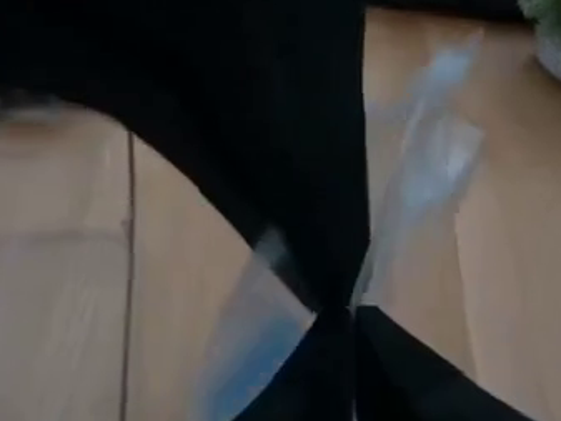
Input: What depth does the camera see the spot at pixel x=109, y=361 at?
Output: 12.3 in
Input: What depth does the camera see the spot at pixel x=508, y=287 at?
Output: 14.2 in
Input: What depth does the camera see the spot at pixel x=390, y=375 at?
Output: 2.9 in
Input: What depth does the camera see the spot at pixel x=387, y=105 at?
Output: 18.0 in
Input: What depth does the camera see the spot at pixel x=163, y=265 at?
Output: 13.9 in
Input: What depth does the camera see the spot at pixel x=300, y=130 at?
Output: 3.7 in
